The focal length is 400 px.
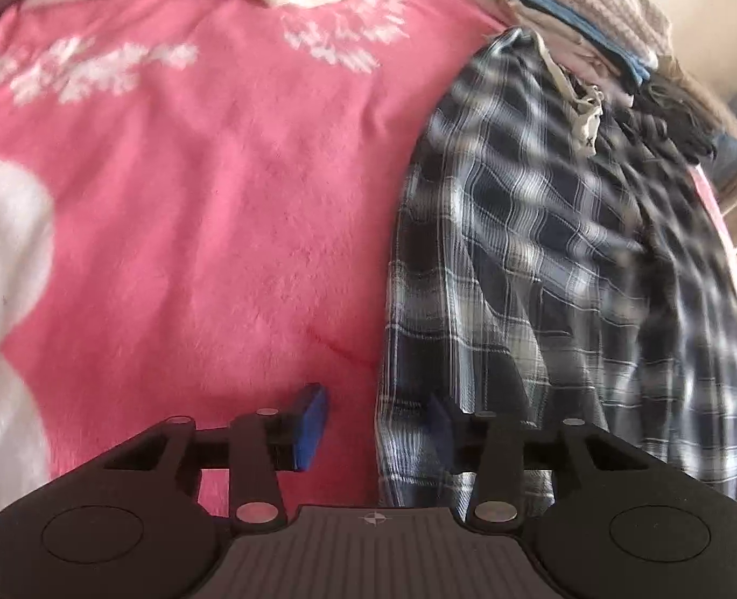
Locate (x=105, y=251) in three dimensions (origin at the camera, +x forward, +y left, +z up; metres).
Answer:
(0.141, 0.109, 0.020)

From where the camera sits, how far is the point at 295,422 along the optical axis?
10.3cm

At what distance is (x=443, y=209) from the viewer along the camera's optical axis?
203 mm

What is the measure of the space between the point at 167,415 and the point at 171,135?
13.4 cm

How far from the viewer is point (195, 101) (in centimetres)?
18.7

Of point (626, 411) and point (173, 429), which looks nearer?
point (173, 429)

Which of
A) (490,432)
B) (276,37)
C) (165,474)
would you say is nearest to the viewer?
(165,474)

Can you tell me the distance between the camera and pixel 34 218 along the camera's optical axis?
5.21 inches

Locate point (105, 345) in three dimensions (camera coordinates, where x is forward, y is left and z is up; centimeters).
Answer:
(12.9, 10.0, -1.7)

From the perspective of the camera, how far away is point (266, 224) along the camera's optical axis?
0.574ft

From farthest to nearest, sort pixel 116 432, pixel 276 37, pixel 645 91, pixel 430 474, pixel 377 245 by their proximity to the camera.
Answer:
pixel 645 91, pixel 276 37, pixel 377 245, pixel 430 474, pixel 116 432

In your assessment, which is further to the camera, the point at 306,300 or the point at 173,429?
the point at 306,300

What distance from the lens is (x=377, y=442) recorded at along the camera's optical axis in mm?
149

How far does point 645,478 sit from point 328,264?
0.147m

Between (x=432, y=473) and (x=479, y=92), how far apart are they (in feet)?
0.902

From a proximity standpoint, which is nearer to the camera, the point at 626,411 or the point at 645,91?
the point at 626,411

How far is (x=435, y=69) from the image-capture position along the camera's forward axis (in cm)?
29.1

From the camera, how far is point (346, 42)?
0.862ft

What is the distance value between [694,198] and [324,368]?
0.534 metres

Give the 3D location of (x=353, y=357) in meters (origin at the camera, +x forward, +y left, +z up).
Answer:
(0.164, 0.006, -0.024)

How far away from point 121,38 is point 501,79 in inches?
12.03

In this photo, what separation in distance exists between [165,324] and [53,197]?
0.087m

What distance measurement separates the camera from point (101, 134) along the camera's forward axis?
0.160 metres
